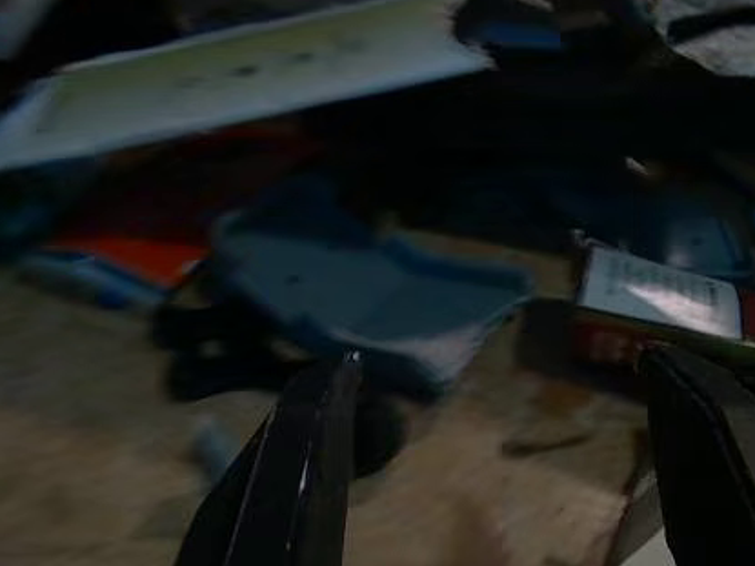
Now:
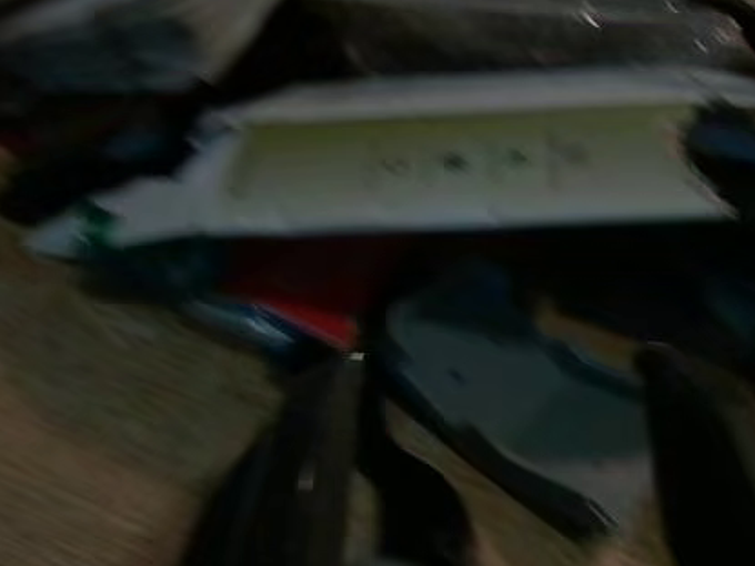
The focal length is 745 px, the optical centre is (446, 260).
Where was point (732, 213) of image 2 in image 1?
[491, 64]
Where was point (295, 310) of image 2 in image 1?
[132, 244]
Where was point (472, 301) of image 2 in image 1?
[303, 213]
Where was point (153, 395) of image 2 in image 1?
out of view
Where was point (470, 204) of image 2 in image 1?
[260, 101]
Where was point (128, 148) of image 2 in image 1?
out of view
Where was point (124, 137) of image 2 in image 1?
out of view
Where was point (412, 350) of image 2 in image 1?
[240, 257]
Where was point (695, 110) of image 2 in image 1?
out of view
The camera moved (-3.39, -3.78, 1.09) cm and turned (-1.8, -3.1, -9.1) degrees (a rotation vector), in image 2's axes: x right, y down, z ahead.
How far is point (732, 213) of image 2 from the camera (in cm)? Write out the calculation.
In image 1: (491, 64)
Lens distortion: small
Corrected for the turn = (491, 64) rotated by (1.8, 3.1, 9.1) degrees = (565, 51)
Parallax in x = 565 − 732 = -167 px
Pixels from centre = 565 − 446 = 119 px
Depth = (focal length × move right − pixels from centre × move ahead) / parallax = (745 × (-3.39) − 119 × 1.09) / (-167) = (-2525.55 − 129.71) / (-167) = -2655.26 / (-167) = 15.9 cm
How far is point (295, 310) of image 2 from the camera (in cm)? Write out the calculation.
In image 1: (132, 244)
Lens distortion: small
Corrected for the turn = (132, 244) rotated by (1.8, 3.1, 9.1) degrees = (186, 176)
Parallax in y = 176 − 310 = -134 px
Pixels from centre = 176 − 260 = -84 px
Depth = (focal length × move down − pixels from centre × move ahead) / parallax = (745 × (-3.78) − (-84) × 1.09) / (-134) = (-2816.1 − (-91.56)) / (-134) = -2724.54 / (-134) = 20.3 cm
